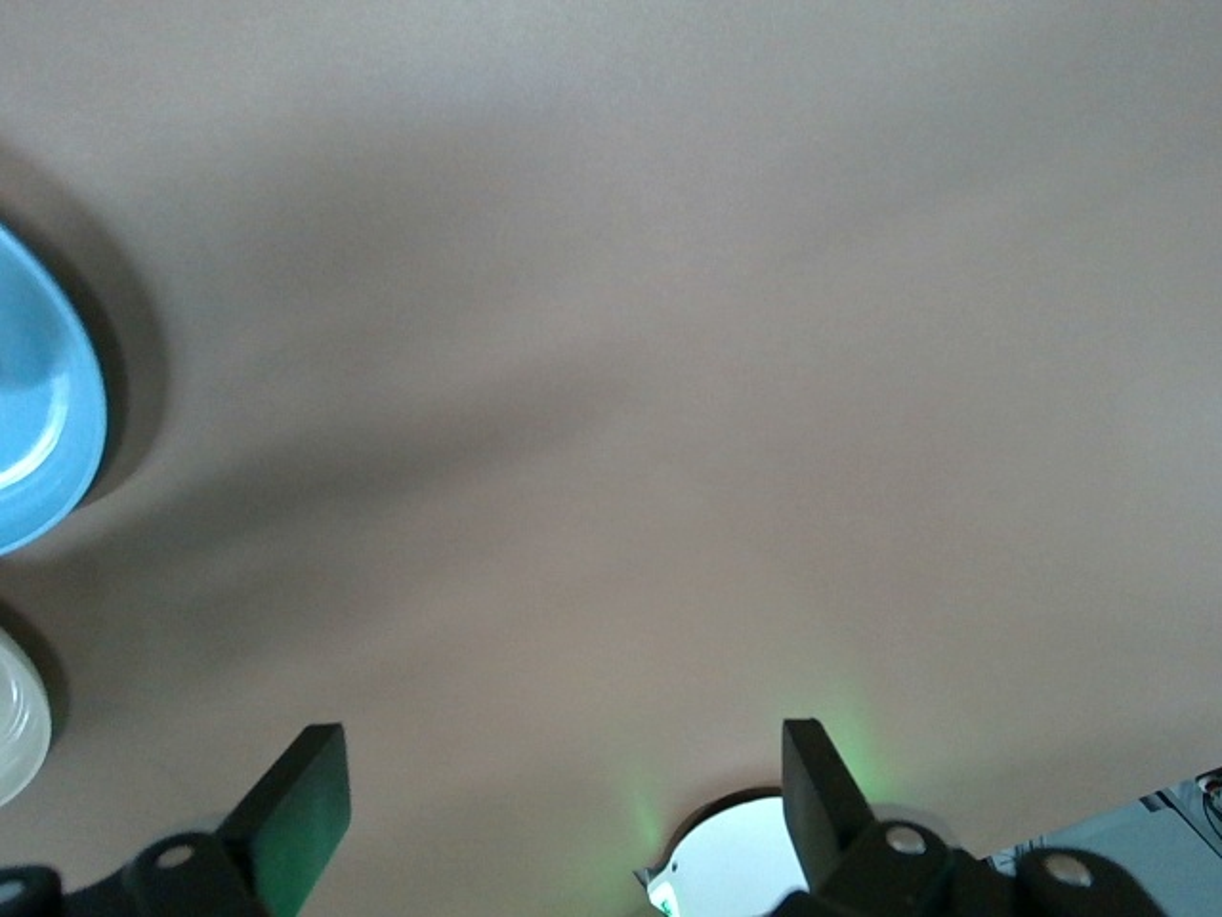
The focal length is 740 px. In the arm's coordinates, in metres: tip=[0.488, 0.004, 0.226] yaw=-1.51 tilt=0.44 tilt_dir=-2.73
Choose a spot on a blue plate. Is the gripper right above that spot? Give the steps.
Blue plate: pixel (52, 392)
Spot straight below the gripper: (511, 344)
Error right in the image ≈ -0.205 m
Error up in the image ≈ -0.004 m
Image right, in the arm's axes = (cos(yaw), sin(yaw)) = (cos(-1.51), sin(-1.51)) = (0.061, -0.998)
Image up, in the arm's axes = (-sin(yaw), cos(yaw)) = (0.998, 0.061)
Move = error right × image right + error up × image up = -0.205 × (0.061, -0.998) + (-0.004) × (0.998, 0.061) = (-0.016, 0.204) m
New position = tip + move = (0.488, 0.004) + (-0.016, 0.204) = (0.472, 0.208) m
Distance to move = √((-0.016)² + 0.204²) = 0.205 m
Lined up (within 0.02 m)? 0.205 ≥ 0.02, so no
